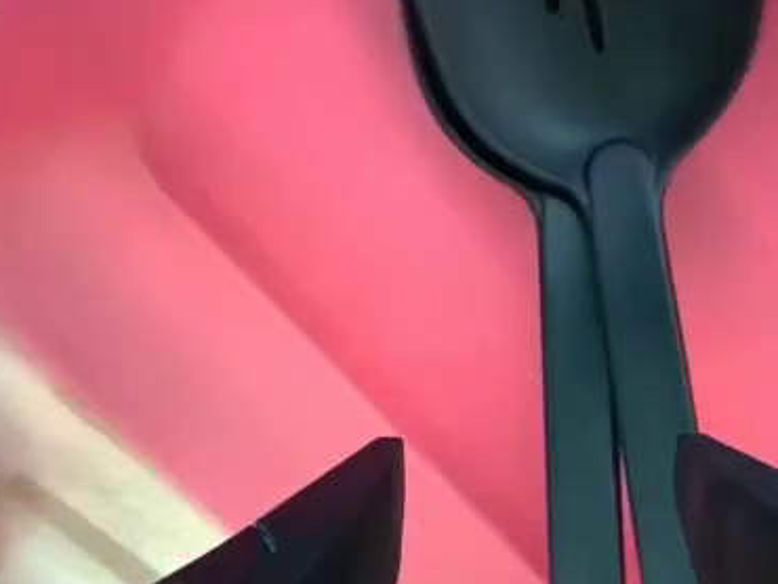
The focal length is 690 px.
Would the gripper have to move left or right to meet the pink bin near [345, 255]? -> left
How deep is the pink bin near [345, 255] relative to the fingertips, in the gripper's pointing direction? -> 10.5 cm
